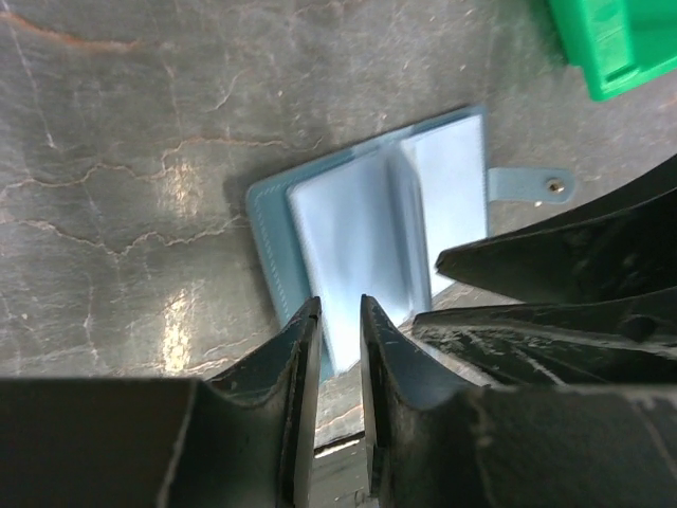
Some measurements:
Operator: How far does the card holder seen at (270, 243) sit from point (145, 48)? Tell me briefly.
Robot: 8.5 centimetres
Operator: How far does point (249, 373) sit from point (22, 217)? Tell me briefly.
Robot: 9.8 centimetres
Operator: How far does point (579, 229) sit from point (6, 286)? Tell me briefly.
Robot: 19.8 centimetres
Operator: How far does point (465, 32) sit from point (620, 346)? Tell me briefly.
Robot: 18.2 centimetres
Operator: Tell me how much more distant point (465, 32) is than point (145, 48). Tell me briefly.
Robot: Roughly 8.9 centimetres.
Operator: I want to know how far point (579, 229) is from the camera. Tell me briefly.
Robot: Its depth is about 15.7 centimetres.
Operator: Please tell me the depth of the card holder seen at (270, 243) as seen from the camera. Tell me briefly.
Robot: It's about 18.1 centimetres away.
